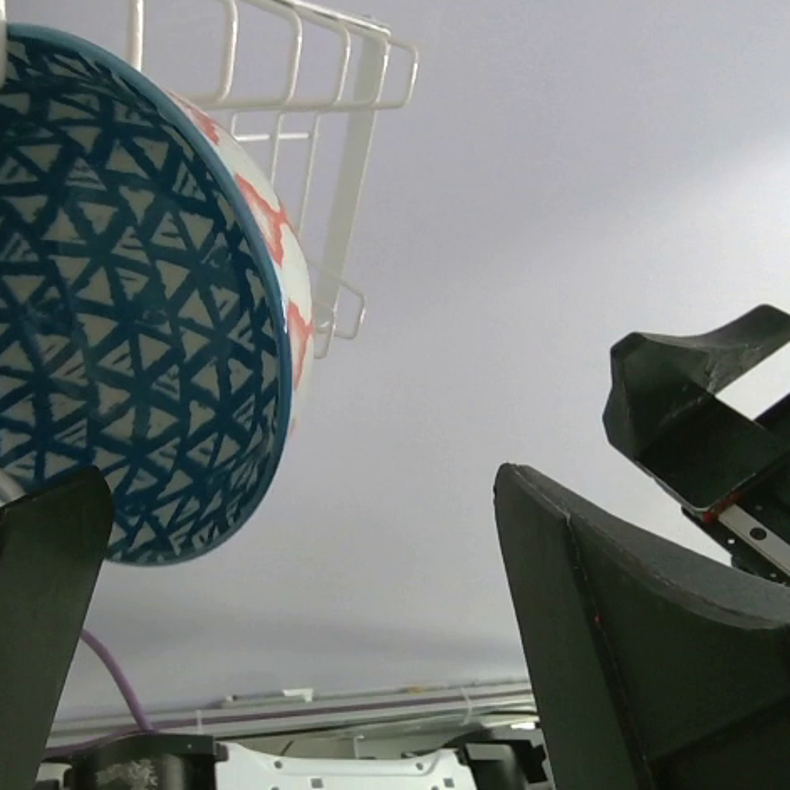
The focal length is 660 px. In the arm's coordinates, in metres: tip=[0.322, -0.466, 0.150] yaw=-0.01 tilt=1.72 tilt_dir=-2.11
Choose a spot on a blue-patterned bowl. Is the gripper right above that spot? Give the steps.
Blue-patterned bowl: pixel (86, 294)
Going straight down, the gripper lands at: (241, 477)
Offset right in the picture ≈ -0.039 m
Offset up in the picture ≈ -0.050 m, after correcting for the viewing angle (in raw pixels, the point is above the landing spot)
Picture right, in the arm's axes = (cos(yaw), sin(yaw)) = (cos(-0.01), sin(-0.01)) = (1.000, -0.010)
Picture up, in the arm's axes = (-sin(yaw), cos(yaw)) = (0.010, 1.000)
Move = offset right * picture right + offset up * picture up = -0.039 * (1.000, -0.010) + (-0.050) * (0.010, 1.000) = (-0.040, -0.050) m
Target = tip + move = (0.322, -0.466) + (-0.040, -0.050) = (0.282, -0.516) m
Length of the move = sqrt((-0.040)^2 + (-0.050)^2) = 0.064 m
Lined up (within 0.02 m)? 0.064 >= 0.02, so no
